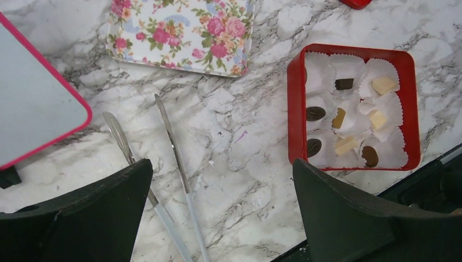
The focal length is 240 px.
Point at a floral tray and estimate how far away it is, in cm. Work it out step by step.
Location: (182, 35)
Opposite edges: (109, 26), (250, 39)
Size in pixels = sqrt((250 - 109)^2 + (39 - 26)^2) = 142 px
Real size: about 21.2 cm
Depth = focal length * real size / size in pixels = 240 * 21.2 / 142 = 35.8 cm
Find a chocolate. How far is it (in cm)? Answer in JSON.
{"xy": [315, 111], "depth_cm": 37.6}
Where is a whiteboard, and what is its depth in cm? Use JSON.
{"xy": [45, 112], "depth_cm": 27.9}
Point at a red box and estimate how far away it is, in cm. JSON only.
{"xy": [398, 57], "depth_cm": 37.5}
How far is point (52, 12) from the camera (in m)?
0.347
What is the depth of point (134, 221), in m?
0.121
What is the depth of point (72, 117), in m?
0.297
